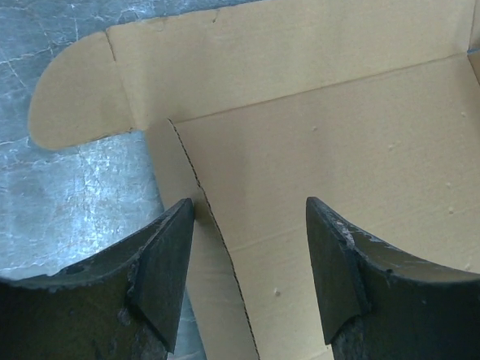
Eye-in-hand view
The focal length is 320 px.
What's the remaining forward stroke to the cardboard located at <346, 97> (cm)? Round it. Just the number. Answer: 9
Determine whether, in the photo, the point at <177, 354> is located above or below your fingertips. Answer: below
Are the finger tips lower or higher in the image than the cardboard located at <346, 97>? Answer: lower
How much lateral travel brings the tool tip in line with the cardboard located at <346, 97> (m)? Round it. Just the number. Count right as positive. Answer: +0.07
